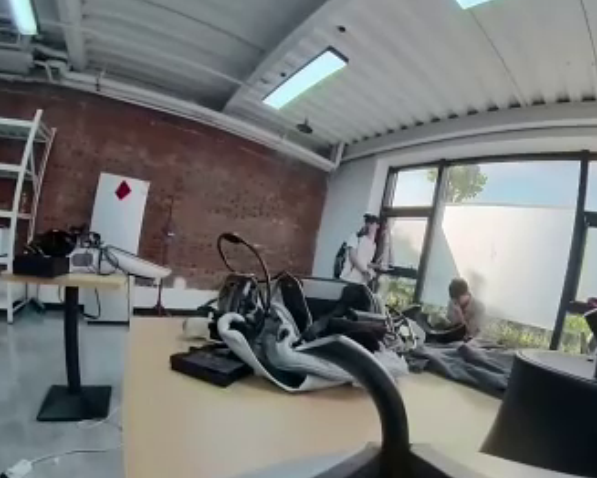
What distance is the point at (261, 141) from the camera at? Answer in cm. Leave out the unit. -> 402
Of the point at (555, 311) and the point at (402, 219), which is a longer way from the camera? -> point at (402, 219)
What's the z-distance of the point at (157, 137) from the camera? Answer in cm. Leave out the unit. -> 349
Camera-to-point at (417, 239) range? Answer in cm. Leave out the unit. -> 329
distance from camera to the point at (212, 228)? Answer in cm. Leave out the unit. -> 383
200 cm — is the point at (198, 285) closer than that to the camera? -> No
Any idea how far the point at (157, 137) is from the point at (417, 239)? Answer in cm. Leave out the unit. -> 343
Determine the distance from the point at (198, 285) to the point at (402, 219). Answer in cm. Leave out the unit. -> 282
